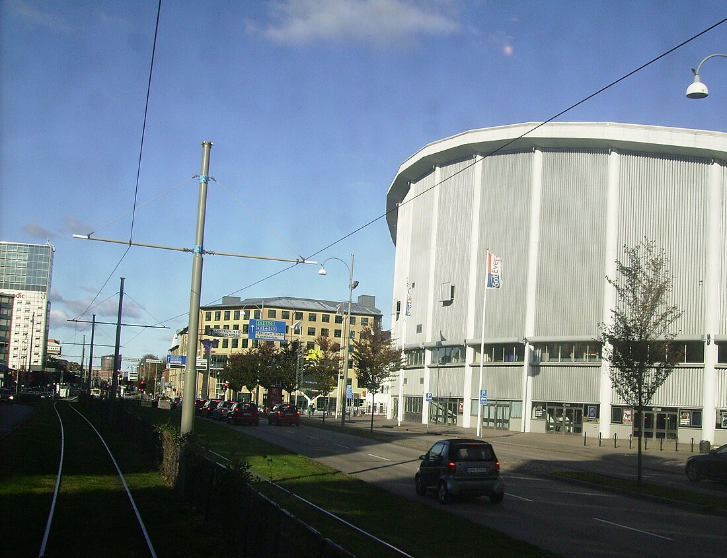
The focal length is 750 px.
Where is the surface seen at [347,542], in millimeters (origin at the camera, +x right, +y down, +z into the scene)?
(-267, 4356, 12398)

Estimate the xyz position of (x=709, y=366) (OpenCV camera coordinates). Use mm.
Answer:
(22791, 5747, 49438)

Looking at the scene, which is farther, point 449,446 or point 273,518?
point 449,446

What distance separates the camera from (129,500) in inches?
633

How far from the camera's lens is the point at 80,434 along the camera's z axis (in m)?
36.9

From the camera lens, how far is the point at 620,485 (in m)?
23.9

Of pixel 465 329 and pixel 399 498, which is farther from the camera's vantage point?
pixel 465 329

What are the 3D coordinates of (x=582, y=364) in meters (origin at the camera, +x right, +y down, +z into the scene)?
(16.15, 6.28, 55.31)

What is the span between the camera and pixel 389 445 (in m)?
39.6

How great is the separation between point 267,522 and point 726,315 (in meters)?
47.7

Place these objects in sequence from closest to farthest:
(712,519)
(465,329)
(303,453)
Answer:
1. (712,519)
2. (303,453)
3. (465,329)

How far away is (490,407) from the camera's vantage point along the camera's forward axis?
63.3 m

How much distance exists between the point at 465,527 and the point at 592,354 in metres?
43.3

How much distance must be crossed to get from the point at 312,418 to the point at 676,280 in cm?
4079

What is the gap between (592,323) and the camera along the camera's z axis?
5534cm

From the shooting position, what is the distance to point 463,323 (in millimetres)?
65875

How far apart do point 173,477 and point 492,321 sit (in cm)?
4766

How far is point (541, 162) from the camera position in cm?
6069

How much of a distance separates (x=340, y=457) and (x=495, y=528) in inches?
638

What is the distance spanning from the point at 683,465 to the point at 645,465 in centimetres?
189

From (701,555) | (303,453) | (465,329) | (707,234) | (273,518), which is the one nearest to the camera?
(273,518)

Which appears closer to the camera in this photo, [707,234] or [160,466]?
[160,466]

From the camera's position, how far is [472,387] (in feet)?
211
